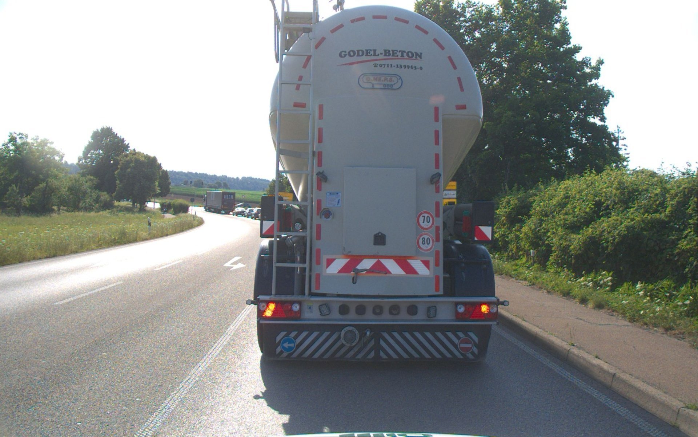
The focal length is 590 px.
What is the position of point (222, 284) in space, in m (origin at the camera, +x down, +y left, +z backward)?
(1.45, 2.89, -12.88)

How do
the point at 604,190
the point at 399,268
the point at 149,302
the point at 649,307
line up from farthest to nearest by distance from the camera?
the point at 604,190 → the point at 149,302 → the point at 649,307 → the point at 399,268

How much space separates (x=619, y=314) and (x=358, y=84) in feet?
18.4

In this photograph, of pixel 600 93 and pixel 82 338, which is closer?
pixel 82 338

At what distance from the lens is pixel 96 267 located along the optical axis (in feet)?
52.5

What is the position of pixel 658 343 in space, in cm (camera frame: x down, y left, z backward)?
(141, -352, -680)

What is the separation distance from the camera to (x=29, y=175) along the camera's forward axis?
72.5m

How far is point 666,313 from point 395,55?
209 inches

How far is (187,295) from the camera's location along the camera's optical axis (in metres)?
11.0

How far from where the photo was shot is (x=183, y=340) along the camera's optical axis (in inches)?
281

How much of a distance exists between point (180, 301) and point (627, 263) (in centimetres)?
803

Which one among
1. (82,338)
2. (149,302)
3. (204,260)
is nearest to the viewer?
(82,338)

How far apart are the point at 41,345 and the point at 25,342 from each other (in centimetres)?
23

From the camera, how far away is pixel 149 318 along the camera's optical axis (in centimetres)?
863

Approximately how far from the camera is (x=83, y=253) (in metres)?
20.8

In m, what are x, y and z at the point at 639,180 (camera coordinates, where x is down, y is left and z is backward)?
(-0.66, -5.69, -11.72)

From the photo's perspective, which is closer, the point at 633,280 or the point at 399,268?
the point at 399,268

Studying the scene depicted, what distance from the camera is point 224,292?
11558 mm

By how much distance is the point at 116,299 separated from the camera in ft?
34.1

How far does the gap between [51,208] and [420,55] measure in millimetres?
66340

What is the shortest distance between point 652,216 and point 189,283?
931 centimetres

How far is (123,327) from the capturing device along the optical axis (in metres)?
7.76

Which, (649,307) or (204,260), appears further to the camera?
(204,260)
